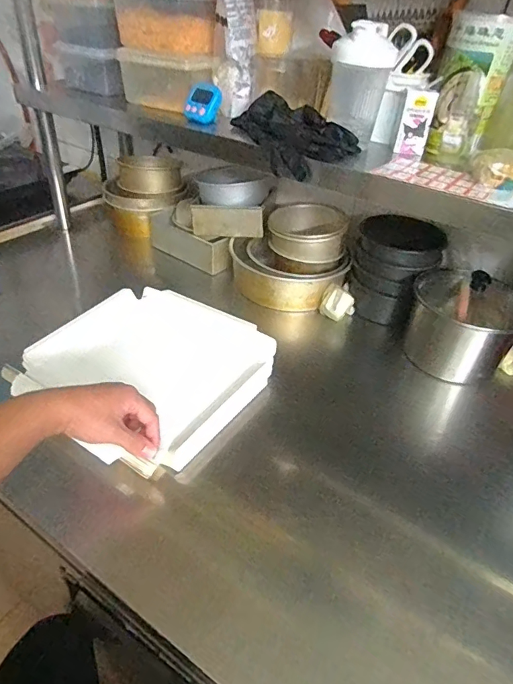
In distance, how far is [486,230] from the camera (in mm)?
795

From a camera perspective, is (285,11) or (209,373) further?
(285,11)

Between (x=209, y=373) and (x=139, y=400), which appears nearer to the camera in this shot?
(x=139, y=400)

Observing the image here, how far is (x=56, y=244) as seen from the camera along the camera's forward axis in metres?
1.21

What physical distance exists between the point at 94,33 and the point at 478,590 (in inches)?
42.76

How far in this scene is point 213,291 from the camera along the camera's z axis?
997 millimetres

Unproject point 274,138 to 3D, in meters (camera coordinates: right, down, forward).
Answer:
(0.028, -0.320, 0.702)

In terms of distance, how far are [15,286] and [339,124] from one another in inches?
36.97

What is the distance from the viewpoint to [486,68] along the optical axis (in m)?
0.64

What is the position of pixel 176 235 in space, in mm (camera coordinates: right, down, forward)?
(-182, -243, 1022)

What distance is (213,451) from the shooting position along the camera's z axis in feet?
2.12

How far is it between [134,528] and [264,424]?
410 millimetres

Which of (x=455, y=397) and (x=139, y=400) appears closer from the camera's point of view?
(x=139, y=400)

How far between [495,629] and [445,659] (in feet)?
0.21

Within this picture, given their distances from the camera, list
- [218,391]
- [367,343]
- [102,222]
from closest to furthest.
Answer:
[218,391], [367,343], [102,222]

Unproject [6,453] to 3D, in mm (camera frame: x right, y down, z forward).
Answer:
(-249, 111, 446)

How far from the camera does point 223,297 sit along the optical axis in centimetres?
99.5

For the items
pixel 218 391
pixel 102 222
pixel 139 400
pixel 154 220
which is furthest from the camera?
pixel 102 222

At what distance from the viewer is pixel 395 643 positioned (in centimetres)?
45.5

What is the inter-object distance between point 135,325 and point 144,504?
11.66 inches

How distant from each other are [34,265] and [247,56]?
0.77 m

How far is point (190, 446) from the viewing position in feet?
1.96

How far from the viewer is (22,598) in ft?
3.70
